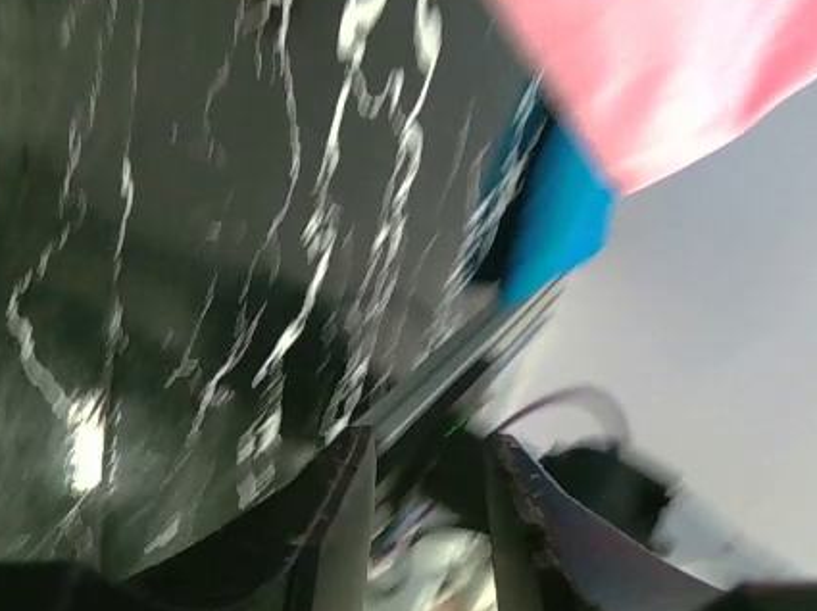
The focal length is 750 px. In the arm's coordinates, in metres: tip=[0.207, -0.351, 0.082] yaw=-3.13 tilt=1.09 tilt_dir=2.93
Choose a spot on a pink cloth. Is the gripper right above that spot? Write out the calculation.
Pink cloth: at (625, 33)
Where the gripper would land: (142, 296)
Gap right in the picture ≈ 0.110 m
Gap up in the picture ≈ 0.020 m
Picture right, in the arm's axes = (cos(yaw), sin(yaw)) = (cos(-3.13), sin(-3.13)) = (-1.000, -0.012)
Picture up, in the arm's axes = (-sin(yaw), cos(yaw)) = (0.012, -1.000)
Move = gap right × picture right + gap up × picture up = 0.110 × (-1.000, -0.012) + 0.020 × (0.012, -1.000) = (-0.110, -0.021) m
Target = tip + move = (0.207, -0.351) + (-0.110, -0.021) = (0.097, -0.372) m
Distance to move = √((-0.110)² + (-0.021)²) = 0.112 m
Lined up (within 0.02 m)? 0.112 ≥ 0.02, so no
